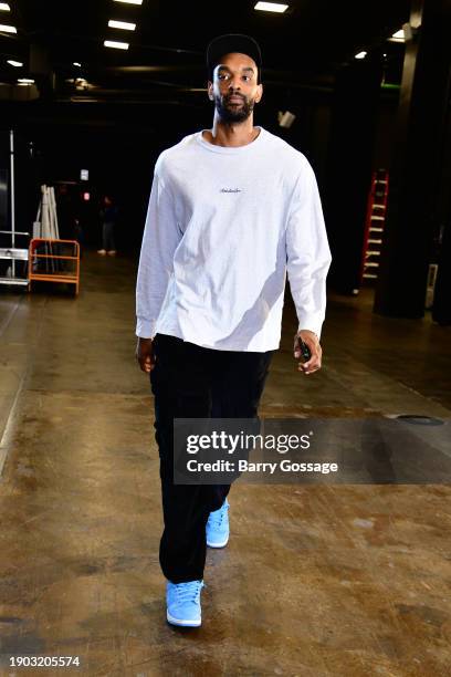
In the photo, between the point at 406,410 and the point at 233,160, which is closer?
the point at 233,160

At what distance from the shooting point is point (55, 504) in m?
2.98

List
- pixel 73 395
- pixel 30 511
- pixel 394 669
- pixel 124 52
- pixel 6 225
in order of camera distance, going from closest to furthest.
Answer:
pixel 394 669, pixel 30 511, pixel 73 395, pixel 6 225, pixel 124 52

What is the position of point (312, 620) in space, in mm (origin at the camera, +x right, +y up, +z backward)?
(292, -945, -2232)

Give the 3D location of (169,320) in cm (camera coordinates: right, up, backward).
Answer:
(-17, 6, -207)

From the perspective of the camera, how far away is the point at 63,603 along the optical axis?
2223mm

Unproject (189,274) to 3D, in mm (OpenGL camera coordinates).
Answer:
(-112, 198, -2068)

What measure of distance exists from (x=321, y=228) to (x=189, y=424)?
0.75 m

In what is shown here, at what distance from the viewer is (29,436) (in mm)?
3826

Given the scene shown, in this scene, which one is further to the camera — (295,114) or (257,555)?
(295,114)

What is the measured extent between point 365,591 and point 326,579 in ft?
0.49

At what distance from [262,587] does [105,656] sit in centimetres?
67

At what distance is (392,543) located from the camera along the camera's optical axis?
2844mm

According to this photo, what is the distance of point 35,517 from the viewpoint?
2840mm

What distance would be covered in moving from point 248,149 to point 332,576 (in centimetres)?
160

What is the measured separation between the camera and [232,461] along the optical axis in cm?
232

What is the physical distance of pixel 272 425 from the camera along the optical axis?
14.6ft

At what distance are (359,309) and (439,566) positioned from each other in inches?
346

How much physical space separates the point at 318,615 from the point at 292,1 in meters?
9.76

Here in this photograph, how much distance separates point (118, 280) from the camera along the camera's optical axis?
41.5 feet

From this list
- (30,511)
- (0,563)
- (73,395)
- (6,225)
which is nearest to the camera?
(0,563)

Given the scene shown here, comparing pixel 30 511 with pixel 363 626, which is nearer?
pixel 363 626

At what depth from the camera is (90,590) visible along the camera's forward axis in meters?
2.32
